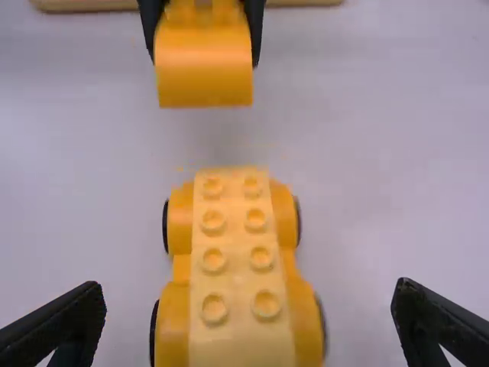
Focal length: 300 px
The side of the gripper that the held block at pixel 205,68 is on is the left.
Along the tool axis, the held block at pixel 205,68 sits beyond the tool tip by 3.6 centimetres.
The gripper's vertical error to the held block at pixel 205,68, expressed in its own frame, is 6.5 centimetres up.
